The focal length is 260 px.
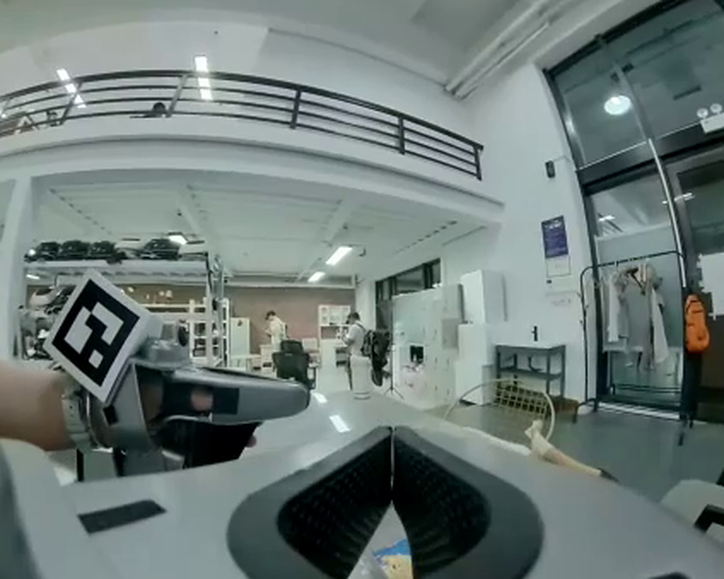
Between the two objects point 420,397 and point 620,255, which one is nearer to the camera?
point 620,255

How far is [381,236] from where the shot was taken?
461.4cm

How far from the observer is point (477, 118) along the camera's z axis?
3.569 meters

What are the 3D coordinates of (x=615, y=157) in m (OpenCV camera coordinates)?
(2.676, -1.498, 1.846)

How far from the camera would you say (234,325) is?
18.465 feet

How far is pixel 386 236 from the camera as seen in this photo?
15.155 ft

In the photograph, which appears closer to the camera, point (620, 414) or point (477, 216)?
point (620, 414)

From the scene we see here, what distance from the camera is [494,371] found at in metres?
2.782

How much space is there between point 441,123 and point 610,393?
13.926ft

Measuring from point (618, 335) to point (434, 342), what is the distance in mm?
2468

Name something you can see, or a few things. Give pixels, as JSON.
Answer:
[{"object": "package", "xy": [397, 569]}]

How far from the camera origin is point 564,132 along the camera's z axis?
94.20 inches

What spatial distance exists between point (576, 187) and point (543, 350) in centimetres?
193.9

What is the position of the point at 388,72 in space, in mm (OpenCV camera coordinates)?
(310, -3311, 3288)

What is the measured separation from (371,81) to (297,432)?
4163 mm

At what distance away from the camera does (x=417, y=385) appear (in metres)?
4.116

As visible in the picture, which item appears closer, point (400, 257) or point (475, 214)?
point (475, 214)

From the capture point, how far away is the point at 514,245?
297.1cm
